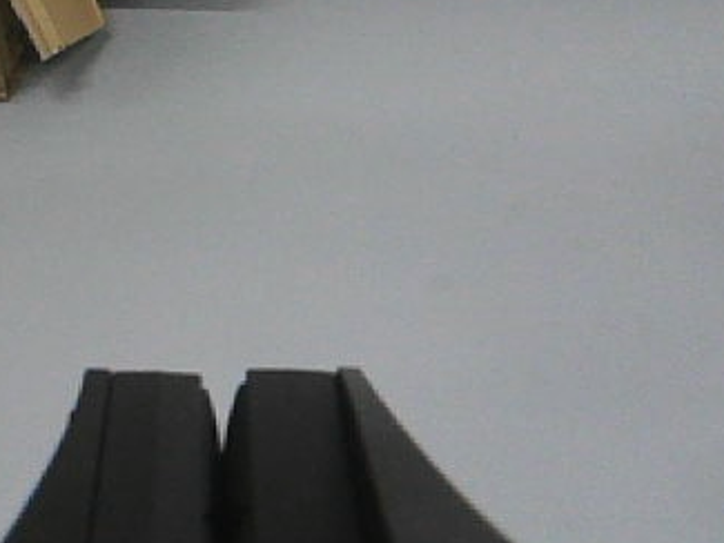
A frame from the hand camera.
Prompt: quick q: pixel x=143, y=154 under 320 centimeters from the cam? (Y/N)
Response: Y

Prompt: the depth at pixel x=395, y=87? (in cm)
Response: roughly 185.2 centimeters

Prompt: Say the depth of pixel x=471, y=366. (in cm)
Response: roughly 139.5 centimeters

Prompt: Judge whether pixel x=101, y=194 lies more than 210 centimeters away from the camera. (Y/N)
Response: N

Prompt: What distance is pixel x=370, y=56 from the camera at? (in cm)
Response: roughly 192.7 centimeters

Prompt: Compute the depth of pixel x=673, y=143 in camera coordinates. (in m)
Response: roughly 1.772 meters

